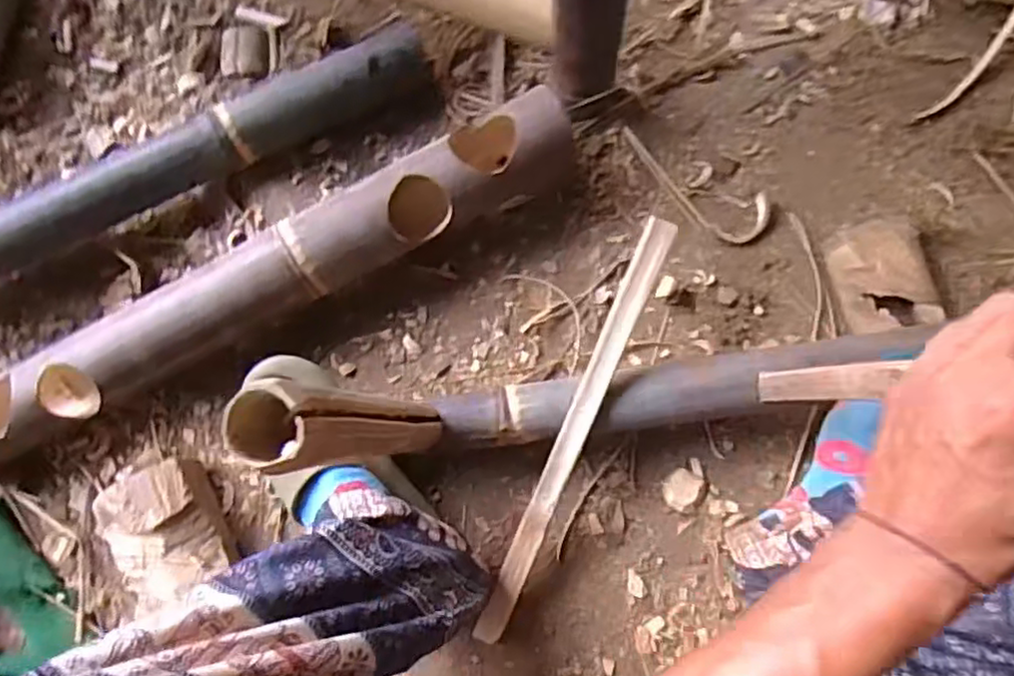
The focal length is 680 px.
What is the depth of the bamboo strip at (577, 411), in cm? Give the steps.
Edge pixels: (664, 221), (482, 643)
Physical span ≈ 38.8 cm
Span in pixels = √((664 − 482)² + (643 − 221)²) = 460 px
Distance from the camera = focal length × physical span / span in pixels = 680 × 38.8 / 460 = 57.4 cm
